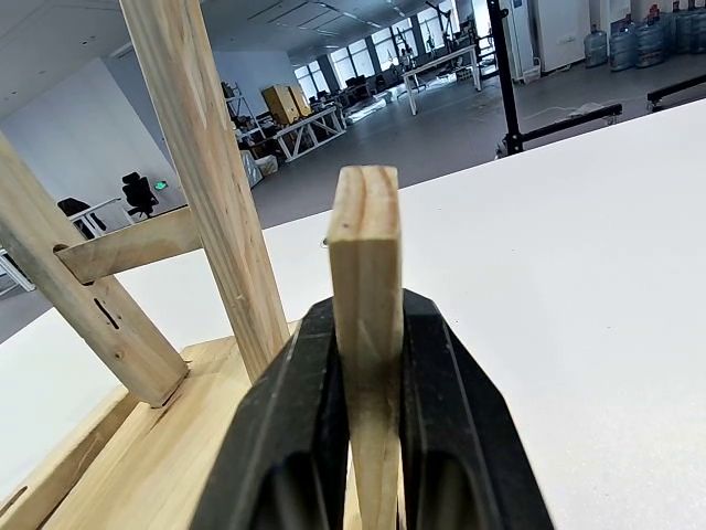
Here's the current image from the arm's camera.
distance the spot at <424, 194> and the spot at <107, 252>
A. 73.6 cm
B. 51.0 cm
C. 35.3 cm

C

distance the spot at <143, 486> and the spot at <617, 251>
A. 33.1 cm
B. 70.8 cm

A

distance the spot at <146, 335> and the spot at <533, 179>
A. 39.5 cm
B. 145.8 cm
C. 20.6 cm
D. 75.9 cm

A

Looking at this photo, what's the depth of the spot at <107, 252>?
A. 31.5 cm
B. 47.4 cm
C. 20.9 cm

C

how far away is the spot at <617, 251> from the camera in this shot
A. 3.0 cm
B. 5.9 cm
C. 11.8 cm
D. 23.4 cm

D

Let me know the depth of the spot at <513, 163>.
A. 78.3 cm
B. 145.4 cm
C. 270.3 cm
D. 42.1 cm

D

